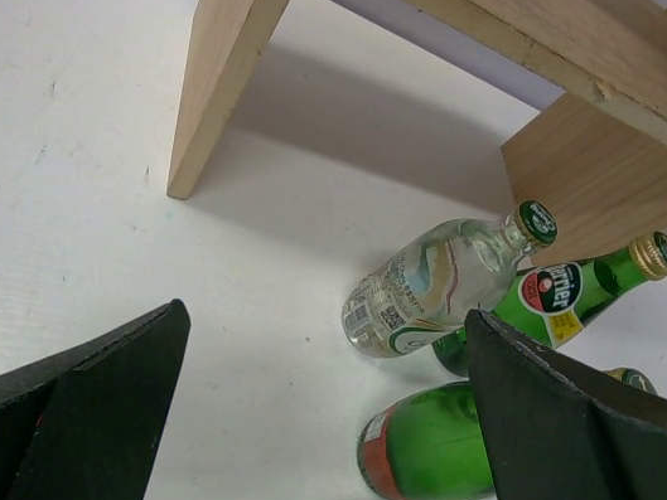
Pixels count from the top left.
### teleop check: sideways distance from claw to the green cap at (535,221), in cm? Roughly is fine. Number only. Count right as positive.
11

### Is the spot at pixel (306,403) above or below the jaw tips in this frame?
Below.

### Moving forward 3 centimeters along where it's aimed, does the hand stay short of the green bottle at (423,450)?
No.

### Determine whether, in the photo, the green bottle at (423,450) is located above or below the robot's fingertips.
Below.

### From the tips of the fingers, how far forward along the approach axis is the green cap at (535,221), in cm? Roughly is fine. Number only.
10

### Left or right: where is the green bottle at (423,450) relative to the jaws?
right

